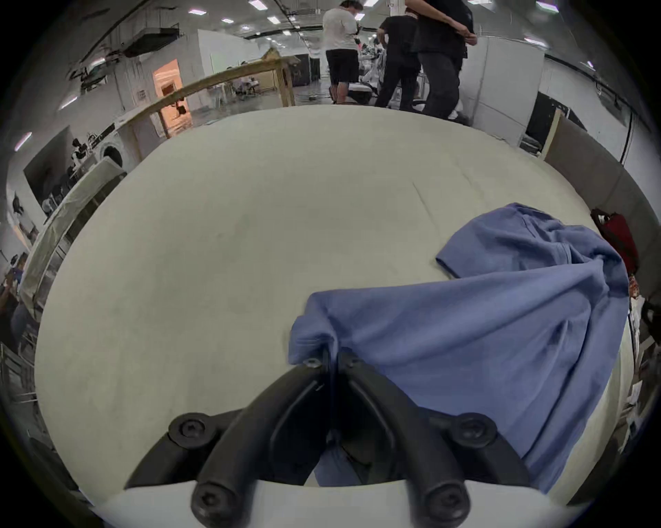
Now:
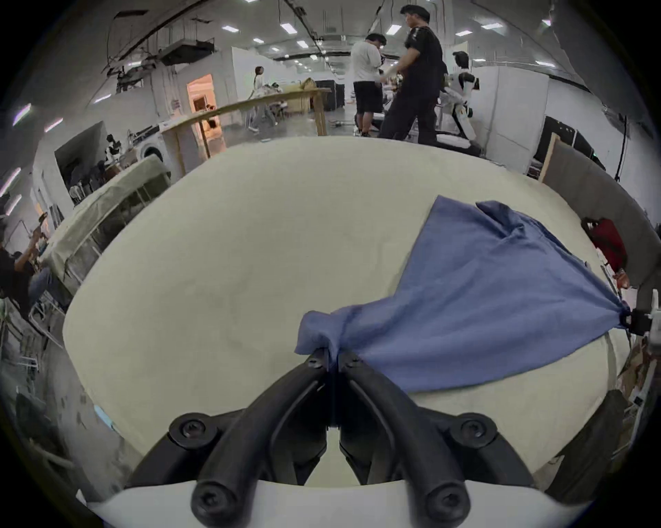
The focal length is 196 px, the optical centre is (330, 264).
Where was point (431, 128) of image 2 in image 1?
[411, 98]
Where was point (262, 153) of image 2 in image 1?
[196, 142]
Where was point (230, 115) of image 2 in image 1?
[198, 97]
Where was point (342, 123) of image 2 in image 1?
[316, 96]
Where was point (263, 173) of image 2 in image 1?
[179, 173]
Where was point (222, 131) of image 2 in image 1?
[191, 117]
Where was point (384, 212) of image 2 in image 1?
[331, 241]
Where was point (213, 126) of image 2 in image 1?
[182, 112]
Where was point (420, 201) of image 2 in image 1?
[406, 205]
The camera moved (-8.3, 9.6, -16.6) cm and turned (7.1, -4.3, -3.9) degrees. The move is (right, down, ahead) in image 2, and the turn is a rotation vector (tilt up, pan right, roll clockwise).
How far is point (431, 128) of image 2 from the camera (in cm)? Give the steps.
Same point in image 1: (411, 98)
Lens distortion: too large to triangulate
Depth by eye: about 182.1 cm
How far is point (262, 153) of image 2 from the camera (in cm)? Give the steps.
Same point in image 1: (196, 142)
Lens distortion: too large to triangulate
Depth by eye: about 67.1 cm
